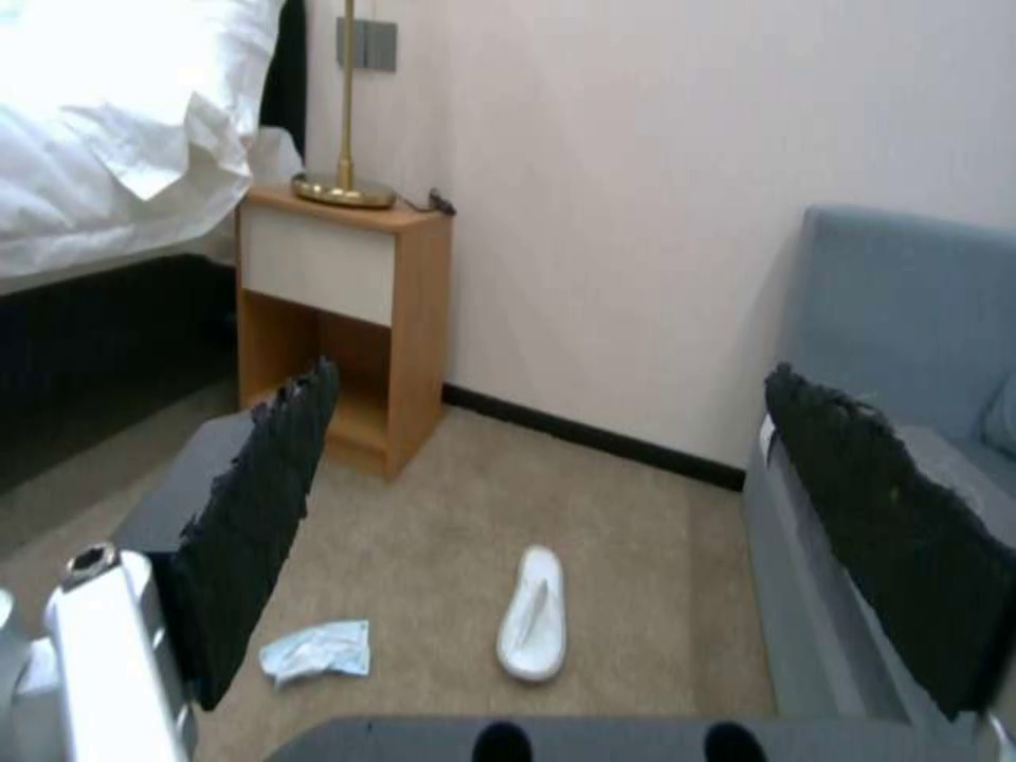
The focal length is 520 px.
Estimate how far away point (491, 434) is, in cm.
141.6
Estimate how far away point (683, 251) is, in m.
1.26
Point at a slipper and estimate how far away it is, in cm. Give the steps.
Pixel: (533, 633)
Endpoints: (506, 613), (564, 613)
Size in pixels = 564 - 506 = 58 px
True size ≈ 10.4 cm
Distance from the camera = focal length × true size / size in pixels = 520 × 10.4 / 58 = 93.2 cm
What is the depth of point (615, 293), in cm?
132.4
